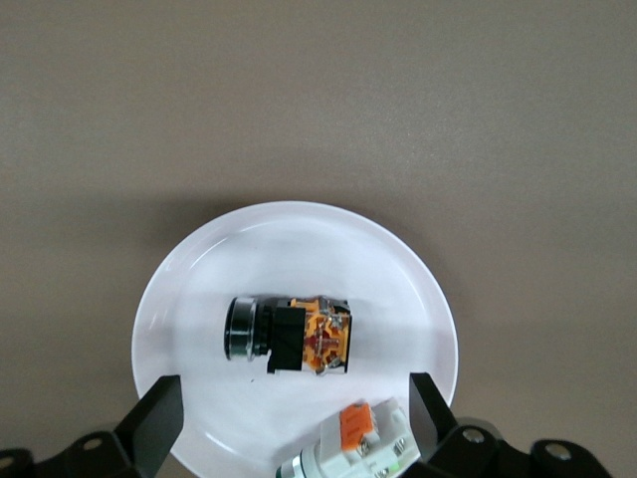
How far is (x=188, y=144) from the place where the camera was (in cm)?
21.7

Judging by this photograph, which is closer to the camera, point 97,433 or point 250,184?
point 97,433

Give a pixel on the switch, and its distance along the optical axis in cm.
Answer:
(289, 336), 20.1 cm

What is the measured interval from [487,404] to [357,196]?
0.15 metres

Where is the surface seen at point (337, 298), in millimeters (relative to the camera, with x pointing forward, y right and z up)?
(223, 10, -33)

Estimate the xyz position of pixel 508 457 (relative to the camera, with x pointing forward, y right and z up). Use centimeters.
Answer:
(10.1, 4.9, -5.7)

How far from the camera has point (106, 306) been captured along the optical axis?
233 mm

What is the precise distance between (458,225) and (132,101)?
0.645 feet

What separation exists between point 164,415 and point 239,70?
0.567ft

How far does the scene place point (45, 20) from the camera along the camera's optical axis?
0.21 metres

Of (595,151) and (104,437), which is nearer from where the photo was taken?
(104,437)

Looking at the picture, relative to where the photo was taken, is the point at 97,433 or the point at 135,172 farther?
the point at 135,172

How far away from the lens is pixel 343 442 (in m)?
0.21

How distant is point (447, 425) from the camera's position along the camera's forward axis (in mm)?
113

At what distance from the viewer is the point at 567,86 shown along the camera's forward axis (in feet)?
0.68

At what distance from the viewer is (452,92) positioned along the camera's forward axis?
0.21 m

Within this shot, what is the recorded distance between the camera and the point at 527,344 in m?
0.23

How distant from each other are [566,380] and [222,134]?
252 millimetres
